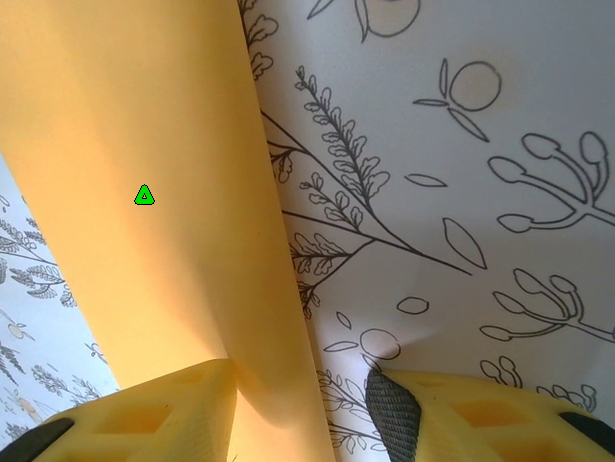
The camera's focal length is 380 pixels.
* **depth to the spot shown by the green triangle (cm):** 8.1
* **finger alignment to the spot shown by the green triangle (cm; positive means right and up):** (-3.7, +4.5)
